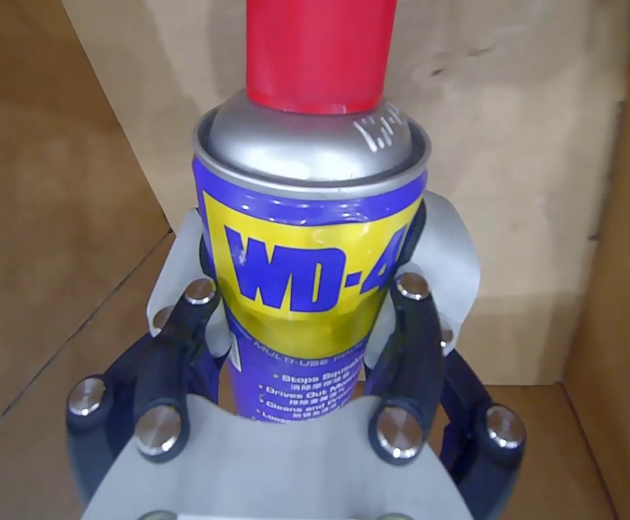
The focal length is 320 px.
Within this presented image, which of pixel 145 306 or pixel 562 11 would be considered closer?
pixel 562 11

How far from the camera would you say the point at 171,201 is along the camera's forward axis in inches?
6.84

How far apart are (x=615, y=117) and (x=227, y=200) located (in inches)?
5.95

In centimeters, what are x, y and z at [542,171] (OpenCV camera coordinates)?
(9.7, -3.7, 13.3)

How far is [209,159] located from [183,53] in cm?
9.4

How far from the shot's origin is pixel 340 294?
8.5cm

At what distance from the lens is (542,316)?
0.183 meters

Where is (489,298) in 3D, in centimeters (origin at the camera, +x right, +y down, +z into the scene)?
(9.4, 2.1, 18.0)

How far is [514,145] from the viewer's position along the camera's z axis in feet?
0.422

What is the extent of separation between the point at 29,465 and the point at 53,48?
0.162m

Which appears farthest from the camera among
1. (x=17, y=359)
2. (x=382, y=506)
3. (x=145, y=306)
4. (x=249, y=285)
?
(x=145, y=306)

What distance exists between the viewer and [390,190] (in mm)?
69

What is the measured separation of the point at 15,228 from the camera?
103mm

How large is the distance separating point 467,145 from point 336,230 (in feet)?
0.316

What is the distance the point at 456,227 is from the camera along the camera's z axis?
0.321 feet

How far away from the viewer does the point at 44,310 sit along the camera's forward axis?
114mm

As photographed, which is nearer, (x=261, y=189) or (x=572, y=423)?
(x=261, y=189)

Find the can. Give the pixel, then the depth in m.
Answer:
[305,185], 0.064 m
